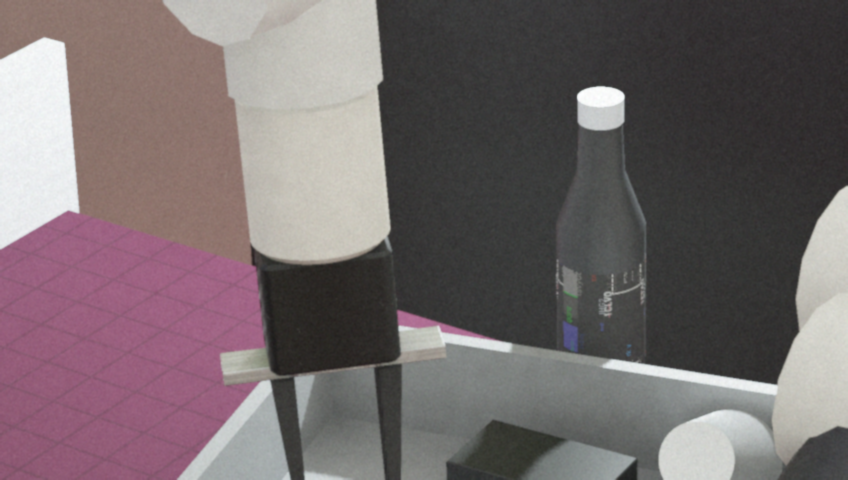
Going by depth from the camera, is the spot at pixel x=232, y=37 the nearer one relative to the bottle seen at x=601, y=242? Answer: yes
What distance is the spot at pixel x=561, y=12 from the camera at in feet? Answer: Its depth is about 7.7 feet.
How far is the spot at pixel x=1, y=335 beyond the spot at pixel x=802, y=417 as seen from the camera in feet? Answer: by 2.5 feet
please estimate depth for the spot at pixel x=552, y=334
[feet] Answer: 8.2 feet.
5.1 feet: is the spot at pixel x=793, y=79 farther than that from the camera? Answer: yes
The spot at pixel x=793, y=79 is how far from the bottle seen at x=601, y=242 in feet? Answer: They're about 1.0 feet apart.
